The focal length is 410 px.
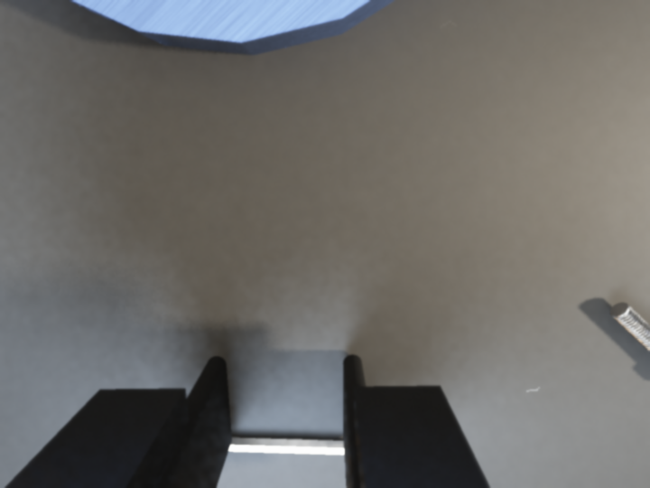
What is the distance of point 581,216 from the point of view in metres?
0.08

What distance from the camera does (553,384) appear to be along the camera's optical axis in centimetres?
9.3

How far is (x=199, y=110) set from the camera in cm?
7.9

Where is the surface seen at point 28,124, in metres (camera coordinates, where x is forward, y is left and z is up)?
(0.080, 0.059, 0.024)

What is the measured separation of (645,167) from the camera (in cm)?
8.0

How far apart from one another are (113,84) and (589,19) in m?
0.09

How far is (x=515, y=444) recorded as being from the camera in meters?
0.10

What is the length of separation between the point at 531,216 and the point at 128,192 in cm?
8.3

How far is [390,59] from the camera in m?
0.08

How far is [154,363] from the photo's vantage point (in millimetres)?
93

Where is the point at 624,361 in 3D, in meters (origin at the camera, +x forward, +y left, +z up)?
(0.091, -0.067, -0.026)

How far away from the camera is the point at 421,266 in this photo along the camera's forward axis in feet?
0.28

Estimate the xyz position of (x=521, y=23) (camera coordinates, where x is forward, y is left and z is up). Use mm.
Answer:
(74, -36, 40)

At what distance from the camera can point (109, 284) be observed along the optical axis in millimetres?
89
